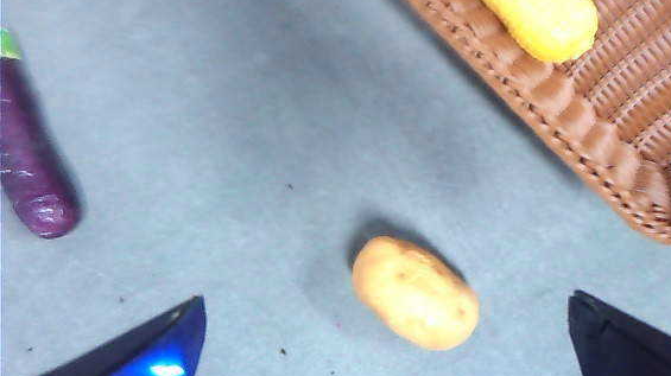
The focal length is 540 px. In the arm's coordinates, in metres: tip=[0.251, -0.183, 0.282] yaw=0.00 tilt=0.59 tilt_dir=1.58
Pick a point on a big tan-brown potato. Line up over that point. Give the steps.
Big tan-brown potato: at (402, 281)
Where the gripper would land: (392, 323)
Error right in the picture ≈ 0.007 m
Error up in the picture ≈ 0.026 m
Picture right, in the arm's axes = (cos(yaw), sin(yaw)) = (cos(0.00), sin(0.00)) = (1.000, 0.000)
Picture up, in the arm's axes = (-sin(yaw), cos(yaw)) = (0.000, 1.000)
Move = error right · picture right + error up · picture up = 0.007 · (1.000, 0.000) + 0.026 · (0.000, 1.000) = (0.007, 0.026) m
New position = tip + move = (0.251, -0.183) + (0.007, 0.026) = (0.258, -0.157) m
Distance to move = √(0.007² + 0.026²) = 0.027 m
Lined up already (within 0.02 m)? 0.027 ≥ 0.02, so no
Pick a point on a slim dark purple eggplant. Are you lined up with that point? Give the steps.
Slim dark purple eggplant: at (38, 186)
Where the gripper would land: (392, 323)
Error right in the picture ≈ -0.245 m
Error up in the picture ≈ 0.094 m
Picture right, in the arm's axes = (cos(yaw), sin(yaw)) = (cos(0.00), sin(0.00)) = (1.000, 0.000)
Picture up, in the arm's axes = (-sin(yaw), cos(yaw)) = (0.000, 1.000)
Move = error right · picture right + error up · picture up = -0.245 · (1.000, 0.000) + 0.094 · (0.000, 1.000) = (-0.245, 0.094) m
New position = tip + move = (0.251, -0.183) + (-0.245, 0.094) = (0.006, -0.089) m
Distance to move = √((-0.245)² + 0.094²) = 0.262 m
Lined up (within 0.02 m)? 0.262 ≥ 0.02, so no
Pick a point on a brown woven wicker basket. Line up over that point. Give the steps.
Brown woven wicker basket: at (650, 115)
Where the gripper would land: (392, 323)
Error right in the picture ≈ 0.179 m
Error up in the picture ≈ 0.141 m
Picture right, in the arm's axes = (cos(yaw), sin(yaw)) = (cos(0.00), sin(0.00)) = (1.000, 0.000)
Picture up, in the arm's axes = (-sin(yaw), cos(yaw)) = (0.000, 1.000)
Move = error right · picture right + error up · picture up = 0.179 · (1.000, 0.000) + 0.141 · (0.000, 1.000) = (0.179, 0.141) m
New position = tip + move = (0.251, -0.183) + (0.179, 0.141) = (0.430, -0.042) m
Distance to move = √(0.179² + 0.141²) = 0.228 m
Lined up already (within 0.02 m)? 0.228 ≥ 0.02, so no
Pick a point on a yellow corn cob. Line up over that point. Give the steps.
Yellow corn cob: at (544, 8)
Where the gripper would land: (392, 323)
Error right in the picture ≈ 0.091 m
Error up in the picture ≈ 0.181 m
Picture right, in the arm's axes = (cos(yaw), sin(yaw)) = (cos(0.00), sin(0.00)) = (1.000, 0.000)
Picture up, in the arm's axes = (-sin(yaw), cos(yaw)) = (0.000, 1.000)
Move = error right · picture right + error up · picture up = 0.091 · (1.000, 0.000) + 0.181 · (0.000, 1.000) = (0.091, 0.181) m
New position = tip + move = (0.251, -0.183) + (0.091, 0.181) = (0.342, -0.002) m
Distance to move = √(0.091² + 0.181²) = 0.203 m
Lined up already (within 0.02 m)? 0.203 ≥ 0.02, so no
